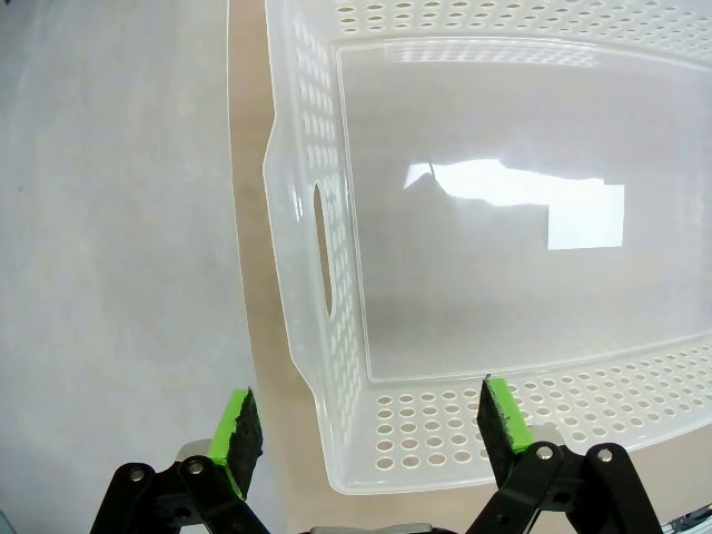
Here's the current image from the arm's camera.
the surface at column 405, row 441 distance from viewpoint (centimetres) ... 18.1
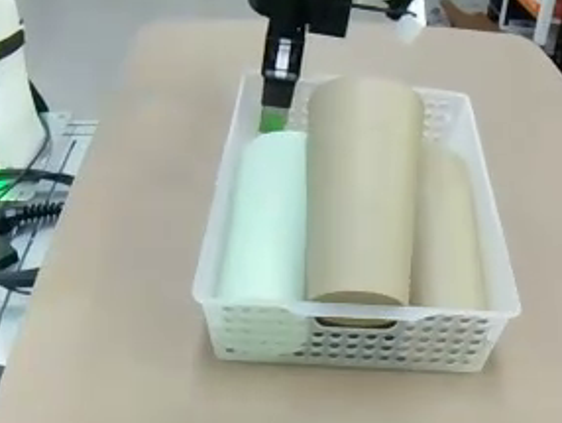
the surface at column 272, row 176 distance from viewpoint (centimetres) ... 51.2
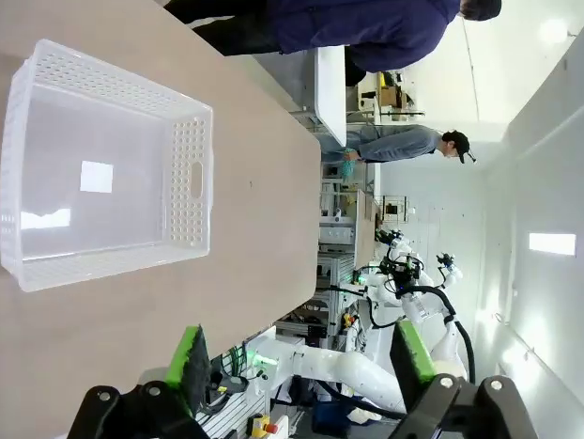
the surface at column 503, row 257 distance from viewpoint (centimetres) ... 396.1
